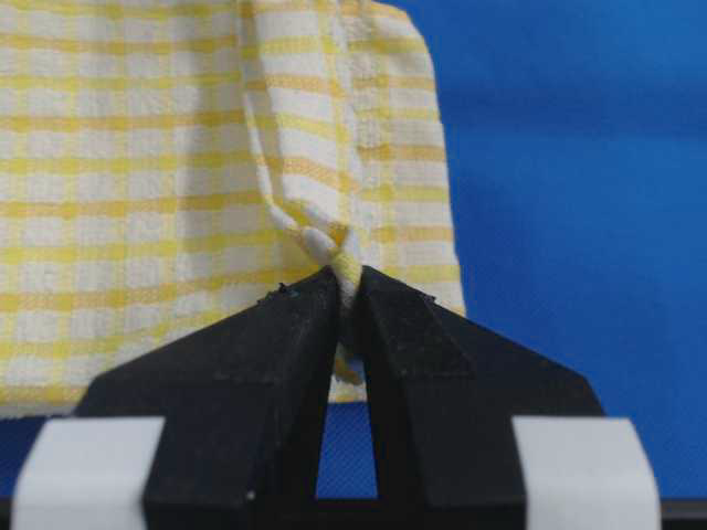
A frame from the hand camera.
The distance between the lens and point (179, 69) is 215 millimeters.
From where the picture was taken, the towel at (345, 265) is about 139 millimeters away.
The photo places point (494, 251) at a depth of 220 millimeters.
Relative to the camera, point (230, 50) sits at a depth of 212 millimeters.
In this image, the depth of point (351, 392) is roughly 193 millimeters.
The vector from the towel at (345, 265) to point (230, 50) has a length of 103 millimeters.
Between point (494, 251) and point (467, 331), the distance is 113 millimeters.
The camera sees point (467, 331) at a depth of 112 millimeters.
